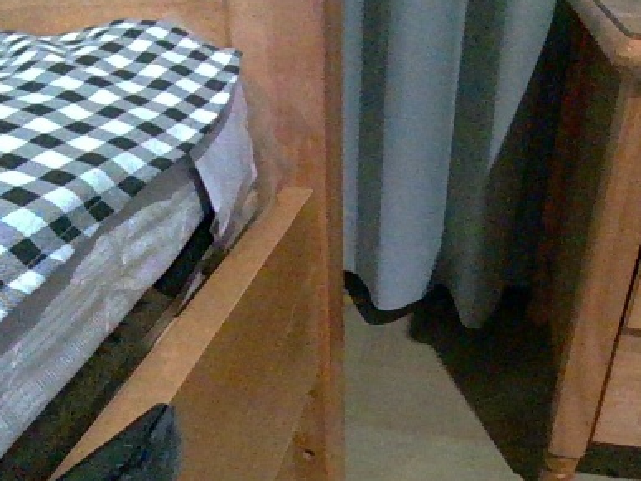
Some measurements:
Prompt: Is the distance from the camera to pixel (317, 77) smaller than the distance from the camera to the checked bed @ (2, 170)?
Response: no

Prompt: Could you work out the distance between the checked bed @ (2, 170) and pixel (479, 166)?
Response: About 66.7 centimeters.

Prompt: Estimate how far from the lens the wooden post @ (287, 135) is.
Response: 44.1 centimeters or so.

Prompt: What's the distance from my viewpoint to the nightstand @ (631, 87)?
Response: Its depth is about 43.8 centimeters.

